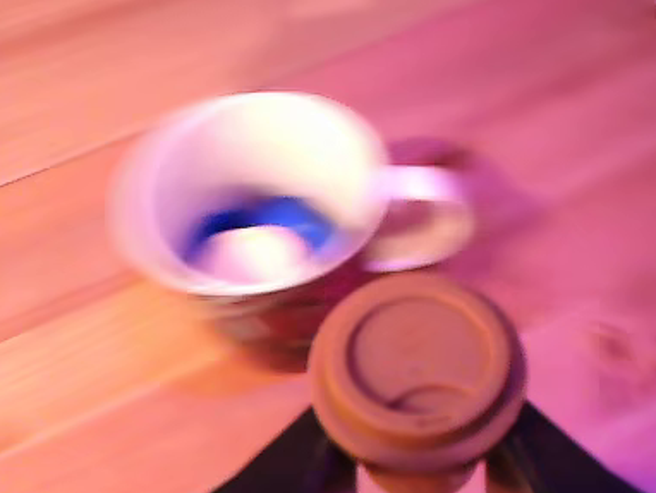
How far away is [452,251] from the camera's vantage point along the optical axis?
1.084ft

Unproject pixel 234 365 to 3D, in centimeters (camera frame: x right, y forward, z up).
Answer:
(-3.7, 31.5, -4.7)

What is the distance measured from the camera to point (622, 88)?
36.8cm

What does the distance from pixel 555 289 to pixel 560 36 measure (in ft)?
0.492

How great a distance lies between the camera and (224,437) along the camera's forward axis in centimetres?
29.9

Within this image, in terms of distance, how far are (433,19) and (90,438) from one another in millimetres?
265

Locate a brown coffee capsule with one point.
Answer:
(416, 371)

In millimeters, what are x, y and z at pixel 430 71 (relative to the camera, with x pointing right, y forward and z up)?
(52, 389, 89)

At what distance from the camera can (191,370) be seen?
12.46 inches

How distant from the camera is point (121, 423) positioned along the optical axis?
12.15 inches

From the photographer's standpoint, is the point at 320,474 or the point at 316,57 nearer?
the point at 320,474

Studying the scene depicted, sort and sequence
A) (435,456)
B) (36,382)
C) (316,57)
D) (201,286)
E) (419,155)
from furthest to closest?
(316,57) → (419,155) → (36,382) → (201,286) → (435,456)

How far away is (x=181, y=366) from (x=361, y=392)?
0.234 meters

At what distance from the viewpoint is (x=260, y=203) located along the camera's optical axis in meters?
0.316

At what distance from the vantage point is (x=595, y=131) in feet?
1.170

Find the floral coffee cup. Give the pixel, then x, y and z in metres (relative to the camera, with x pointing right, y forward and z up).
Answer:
(260,208), at (-0.027, 0.316, 0.015)

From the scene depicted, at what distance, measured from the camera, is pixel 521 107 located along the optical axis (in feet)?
1.214

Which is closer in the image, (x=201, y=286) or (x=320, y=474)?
(x=320, y=474)

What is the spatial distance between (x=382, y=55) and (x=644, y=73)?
0.132 m
